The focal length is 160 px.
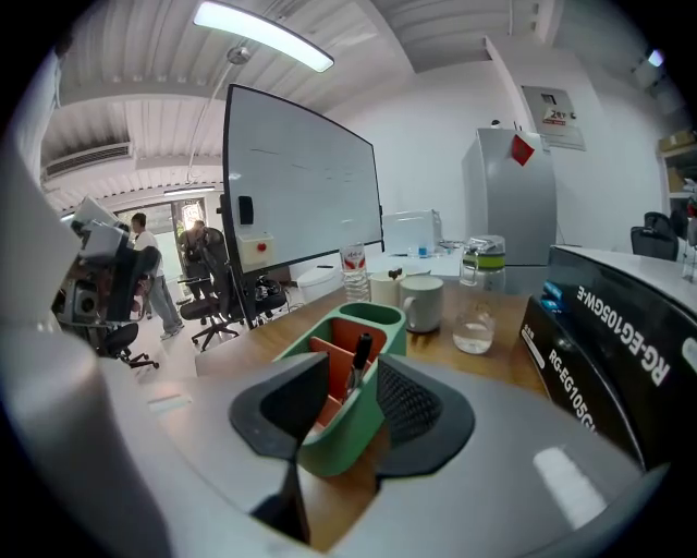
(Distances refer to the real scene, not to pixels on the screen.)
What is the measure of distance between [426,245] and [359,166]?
2.719 ft

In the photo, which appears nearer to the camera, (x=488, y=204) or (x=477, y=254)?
(x=477, y=254)

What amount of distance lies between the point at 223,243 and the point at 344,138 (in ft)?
4.384

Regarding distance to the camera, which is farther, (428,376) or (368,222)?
(368,222)

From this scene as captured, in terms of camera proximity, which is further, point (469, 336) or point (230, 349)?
point (230, 349)

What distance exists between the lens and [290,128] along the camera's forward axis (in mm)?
666

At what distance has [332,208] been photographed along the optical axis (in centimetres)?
96.7

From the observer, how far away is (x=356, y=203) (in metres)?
1.148

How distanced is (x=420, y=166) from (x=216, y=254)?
207.7 centimetres

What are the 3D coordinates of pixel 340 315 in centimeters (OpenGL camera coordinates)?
(-1.3, -4.9, -20.0)

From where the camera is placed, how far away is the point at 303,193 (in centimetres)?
78.8

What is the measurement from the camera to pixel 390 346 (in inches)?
5.56

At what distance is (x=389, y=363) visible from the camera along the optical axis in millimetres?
93

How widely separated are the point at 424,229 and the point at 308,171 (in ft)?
2.317

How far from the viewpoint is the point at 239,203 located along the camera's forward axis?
53.4 centimetres

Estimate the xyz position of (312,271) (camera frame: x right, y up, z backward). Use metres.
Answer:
(-0.549, 0.062, -2.292)

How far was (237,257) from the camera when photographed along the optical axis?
0.571m
